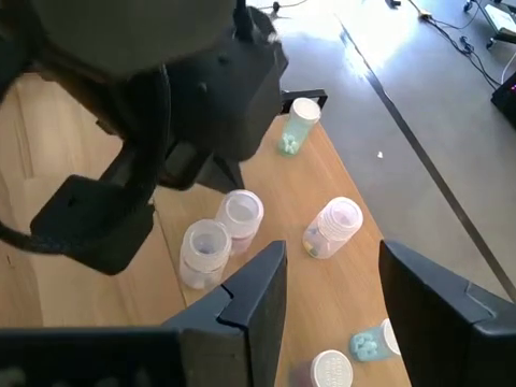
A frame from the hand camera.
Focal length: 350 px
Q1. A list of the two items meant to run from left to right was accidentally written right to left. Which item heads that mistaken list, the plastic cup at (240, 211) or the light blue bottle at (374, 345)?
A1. The light blue bottle

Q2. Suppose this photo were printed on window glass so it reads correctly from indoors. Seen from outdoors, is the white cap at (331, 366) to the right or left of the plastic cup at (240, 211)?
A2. Left

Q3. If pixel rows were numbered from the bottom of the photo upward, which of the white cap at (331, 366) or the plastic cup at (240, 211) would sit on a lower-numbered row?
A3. The white cap

